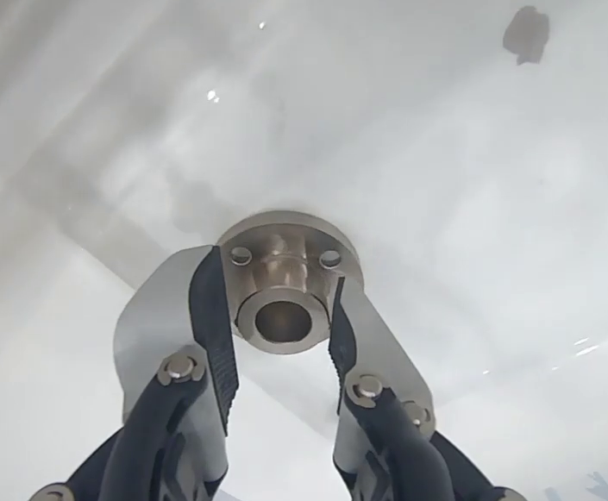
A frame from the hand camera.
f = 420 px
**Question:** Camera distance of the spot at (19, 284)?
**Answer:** The spot at (19, 284) sits about 14.9 centimeters away.

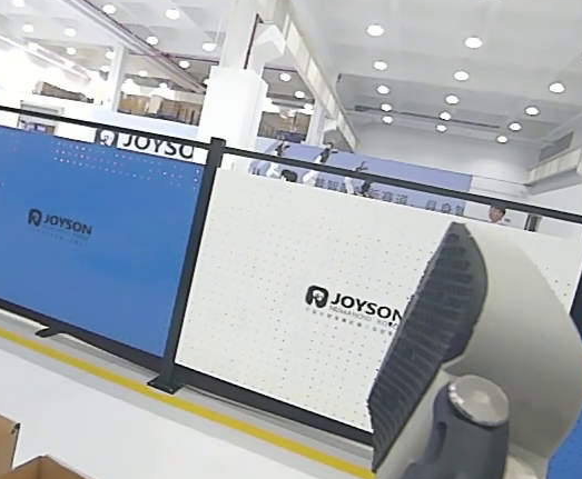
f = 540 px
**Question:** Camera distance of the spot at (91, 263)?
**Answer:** The spot at (91, 263) sits about 217.6 centimeters away.

